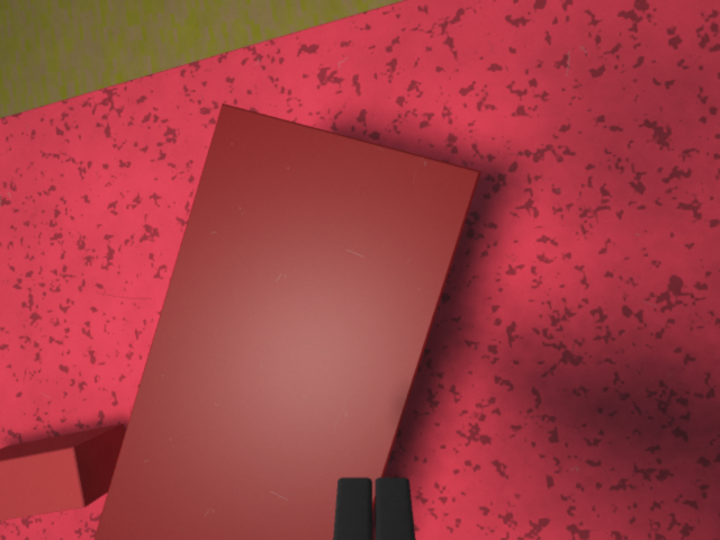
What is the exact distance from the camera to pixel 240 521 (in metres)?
0.154

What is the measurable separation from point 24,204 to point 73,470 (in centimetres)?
18.1

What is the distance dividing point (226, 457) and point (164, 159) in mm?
195

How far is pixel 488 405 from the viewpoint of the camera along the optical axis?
0.228m

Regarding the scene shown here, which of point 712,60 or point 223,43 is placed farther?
point 223,43

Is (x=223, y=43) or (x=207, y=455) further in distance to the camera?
(x=223, y=43)

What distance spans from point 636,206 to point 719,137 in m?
0.052

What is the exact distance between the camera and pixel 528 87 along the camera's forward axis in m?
0.227

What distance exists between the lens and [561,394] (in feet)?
0.727

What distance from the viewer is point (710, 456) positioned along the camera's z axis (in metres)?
0.209

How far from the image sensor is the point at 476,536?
0.748 feet

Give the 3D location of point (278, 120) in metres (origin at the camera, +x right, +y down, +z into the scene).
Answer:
(-0.030, -0.055, 0.153)

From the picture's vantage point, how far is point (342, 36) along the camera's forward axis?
0.246 metres

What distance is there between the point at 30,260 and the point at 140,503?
0.208m

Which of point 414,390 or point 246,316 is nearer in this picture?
point 246,316

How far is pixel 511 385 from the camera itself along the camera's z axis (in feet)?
0.742

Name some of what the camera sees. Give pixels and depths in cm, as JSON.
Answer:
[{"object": "box", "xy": [285, 333], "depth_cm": 15.2}, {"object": "block", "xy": [57, 471], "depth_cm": 23.0}]

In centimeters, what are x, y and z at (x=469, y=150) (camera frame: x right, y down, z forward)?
(6.2, -6.7, 23.2)
